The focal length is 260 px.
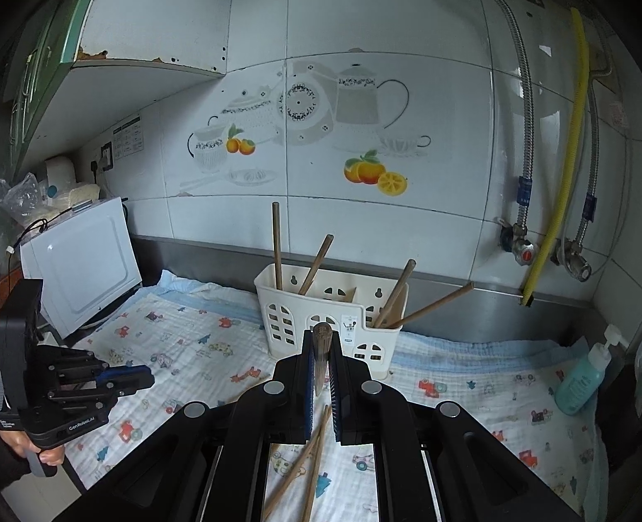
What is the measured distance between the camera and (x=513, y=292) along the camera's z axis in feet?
1.152

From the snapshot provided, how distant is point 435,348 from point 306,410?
0.401 meters

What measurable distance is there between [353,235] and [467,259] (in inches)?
7.88

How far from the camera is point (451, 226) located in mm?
366

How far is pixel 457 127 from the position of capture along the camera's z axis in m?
0.302

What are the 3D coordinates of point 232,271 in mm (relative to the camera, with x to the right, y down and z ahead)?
(-187, 22, 517)

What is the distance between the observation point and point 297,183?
0.420m

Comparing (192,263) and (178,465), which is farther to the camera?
(192,263)

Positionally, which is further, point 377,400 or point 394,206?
point 394,206

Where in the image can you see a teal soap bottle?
(579, 382)

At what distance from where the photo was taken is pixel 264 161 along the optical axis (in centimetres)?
41.9

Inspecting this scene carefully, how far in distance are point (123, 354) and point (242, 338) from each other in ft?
0.812

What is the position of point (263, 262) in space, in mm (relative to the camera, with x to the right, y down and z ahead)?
(-110, 2, 479)

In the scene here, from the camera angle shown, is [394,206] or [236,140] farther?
[236,140]

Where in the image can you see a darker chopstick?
[321,353]

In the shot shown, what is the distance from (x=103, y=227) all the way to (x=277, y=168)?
1.457 ft

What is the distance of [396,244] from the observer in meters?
0.410

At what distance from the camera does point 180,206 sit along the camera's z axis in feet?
1.711

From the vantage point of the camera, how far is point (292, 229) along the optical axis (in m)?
0.460
